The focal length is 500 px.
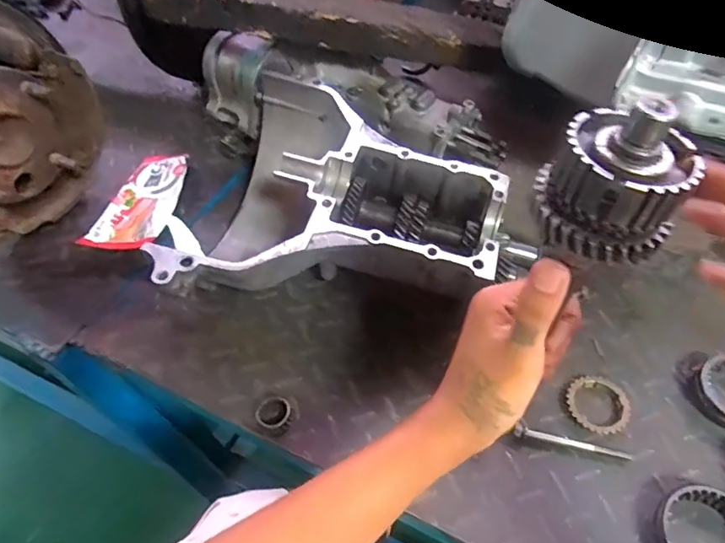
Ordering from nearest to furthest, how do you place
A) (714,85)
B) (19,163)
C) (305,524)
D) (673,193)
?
(673,193) → (305,524) → (714,85) → (19,163)

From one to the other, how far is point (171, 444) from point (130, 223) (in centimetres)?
50.3

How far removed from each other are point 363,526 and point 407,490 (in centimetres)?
3.4

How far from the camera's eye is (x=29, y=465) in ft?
3.818

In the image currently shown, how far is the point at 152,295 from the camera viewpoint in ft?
1.839

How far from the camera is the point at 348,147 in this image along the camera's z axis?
52.3cm

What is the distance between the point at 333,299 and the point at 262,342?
0.086 metres

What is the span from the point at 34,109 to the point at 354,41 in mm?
360

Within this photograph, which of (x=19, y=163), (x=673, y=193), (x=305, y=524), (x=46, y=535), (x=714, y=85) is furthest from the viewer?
(x=46, y=535)

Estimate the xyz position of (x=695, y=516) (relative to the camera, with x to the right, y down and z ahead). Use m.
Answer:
(0.277, 0.204, 0.399)

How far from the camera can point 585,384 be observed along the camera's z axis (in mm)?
470

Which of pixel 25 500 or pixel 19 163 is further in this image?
pixel 25 500

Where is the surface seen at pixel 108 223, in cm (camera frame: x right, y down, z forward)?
(-30.8, -5.9, 64.2)

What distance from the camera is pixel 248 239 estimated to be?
599mm

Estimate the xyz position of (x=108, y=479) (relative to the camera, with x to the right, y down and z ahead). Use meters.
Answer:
(-0.551, 0.455, 1.151)

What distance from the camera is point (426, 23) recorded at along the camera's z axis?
650 millimetres

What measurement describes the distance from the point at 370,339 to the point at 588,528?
0.841ft

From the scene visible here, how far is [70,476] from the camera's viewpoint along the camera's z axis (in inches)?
45.31

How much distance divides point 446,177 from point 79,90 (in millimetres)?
442

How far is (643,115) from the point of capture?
193 mm

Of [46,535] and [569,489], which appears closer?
[569,489]

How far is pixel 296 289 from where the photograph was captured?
0.563 m

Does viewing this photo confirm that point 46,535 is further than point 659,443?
Yes
